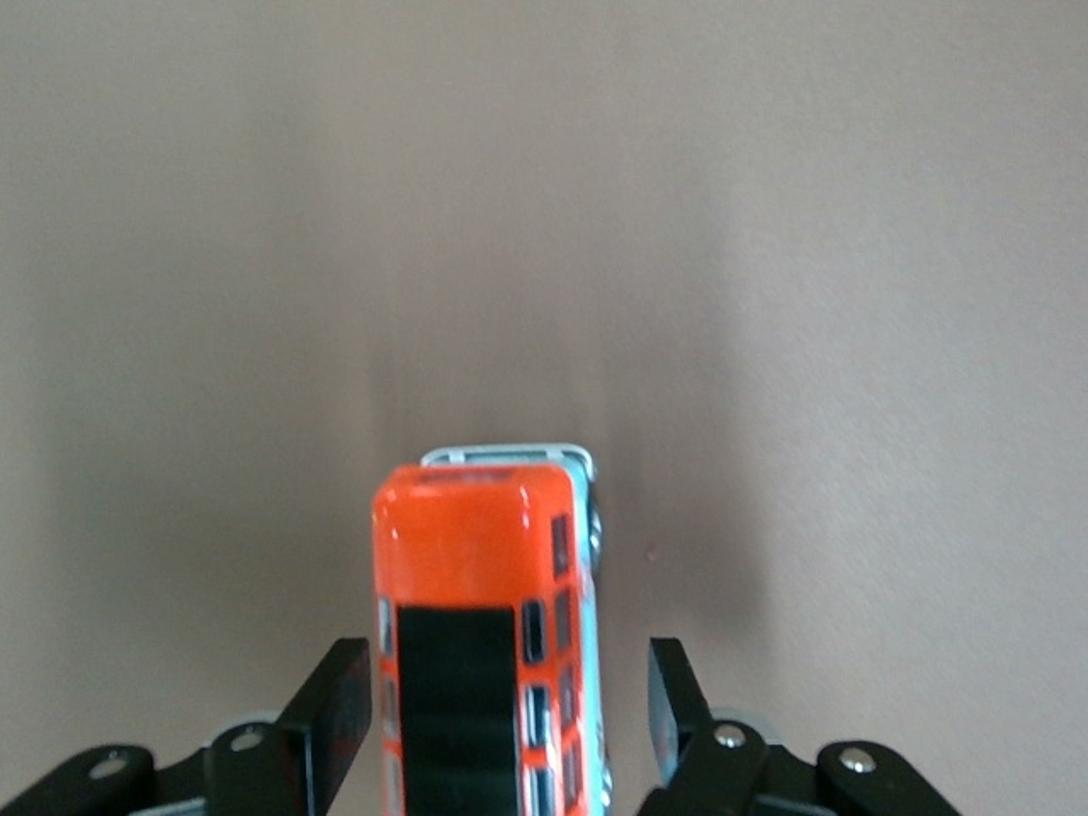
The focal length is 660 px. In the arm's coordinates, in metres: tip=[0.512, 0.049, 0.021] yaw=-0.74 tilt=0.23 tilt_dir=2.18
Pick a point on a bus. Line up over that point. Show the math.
Bus: pixel (488, 679)
Spot straight below the gripper: (507, 664)
Error right in the image ~ 0.005 m, after correcting for the viewing angle (in raw pixels, the point is left of the landing spot)
Error up in the image ~ 0.009 m, after correcting for the viewing angle (in raw pixels, the point is below the landing spot)
Image right, in the arm's axes = (cos(yaw), sin(yaw)) = (cos(-0.74), sin(-0.74)) = (0.738, -0.674)
Image up, in the arm's axes = (-sin(yaw), cos(yaw)) = (0.674, 0.738)
Move = error right * image right + error up * image up = 0.005 * (0.738, -0.674) + 0.009 * (0.674, 0.738) = (0.010, 0.003) m
Target = tip + move = (0.512, 0.049) + (0.010, 0.003) = (0.522, 0.052) m
Length of the move = sqrt(0.010**2 + 0.003**2) = 0.010 m
Lined up before moving (within 0.02 m)? 0.010 < 0.02, so yes
